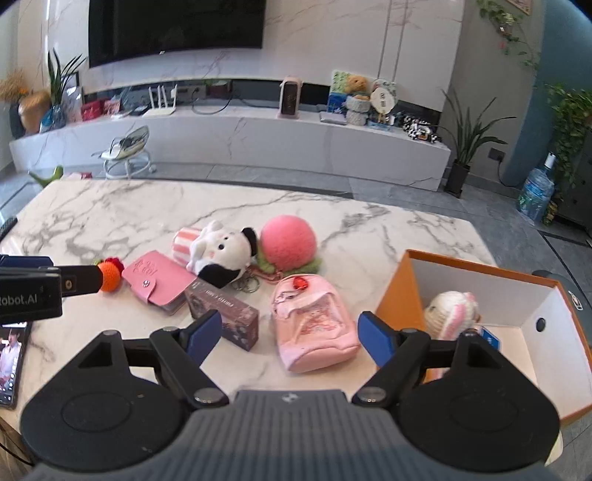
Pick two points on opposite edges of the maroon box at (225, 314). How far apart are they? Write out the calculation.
Physical size ≈ 9.5 cm
Edge pixels: (184, 290), (257, 334)
Size in pixels = √((257 - 184)² + (334 - 290)²) = 85 px
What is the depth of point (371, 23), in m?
1.16
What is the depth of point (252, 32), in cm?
116.0
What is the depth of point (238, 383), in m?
0.27
